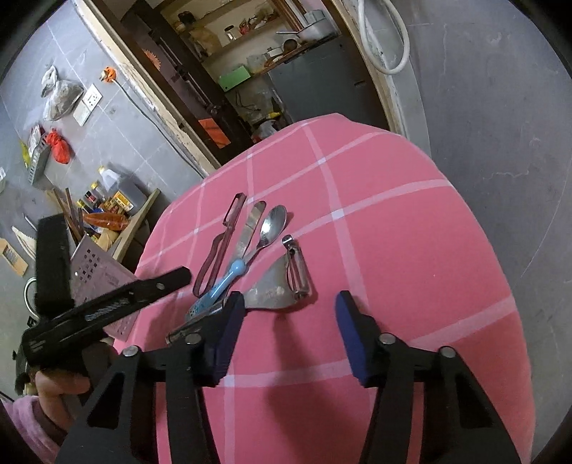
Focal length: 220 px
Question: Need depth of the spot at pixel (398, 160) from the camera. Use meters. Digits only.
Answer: 0.172

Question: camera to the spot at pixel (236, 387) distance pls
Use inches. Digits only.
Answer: 4.9

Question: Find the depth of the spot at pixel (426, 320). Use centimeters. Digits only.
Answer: 9.2

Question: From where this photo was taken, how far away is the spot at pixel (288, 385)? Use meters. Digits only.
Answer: 0.110

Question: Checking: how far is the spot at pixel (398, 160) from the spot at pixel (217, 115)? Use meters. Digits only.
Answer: 1.457

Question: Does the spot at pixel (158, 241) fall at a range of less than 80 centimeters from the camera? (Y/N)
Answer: Y

